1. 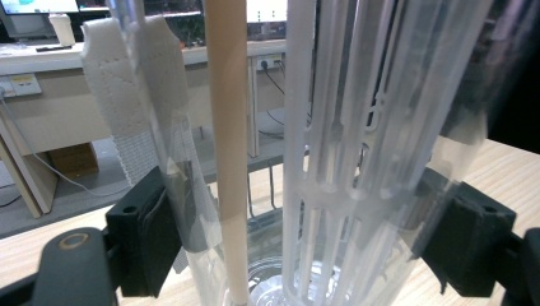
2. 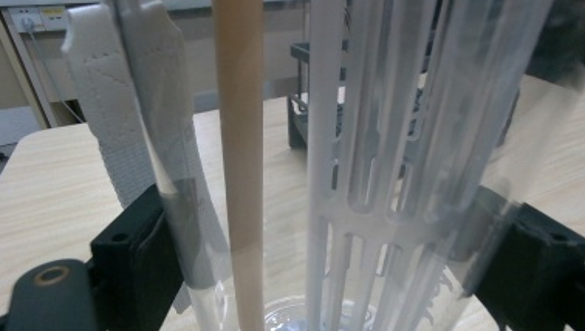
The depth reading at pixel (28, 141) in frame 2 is 36 cm.
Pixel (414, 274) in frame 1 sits 27 cm from the camera.
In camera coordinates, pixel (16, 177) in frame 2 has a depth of 30 cm.
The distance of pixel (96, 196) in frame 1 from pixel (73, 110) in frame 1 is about 47 cm.
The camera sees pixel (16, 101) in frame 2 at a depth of 132 cm.
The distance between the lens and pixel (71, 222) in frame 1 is 36 cm.
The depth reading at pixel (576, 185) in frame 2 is 28 cm.
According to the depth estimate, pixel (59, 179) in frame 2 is 29 cm from the camera.
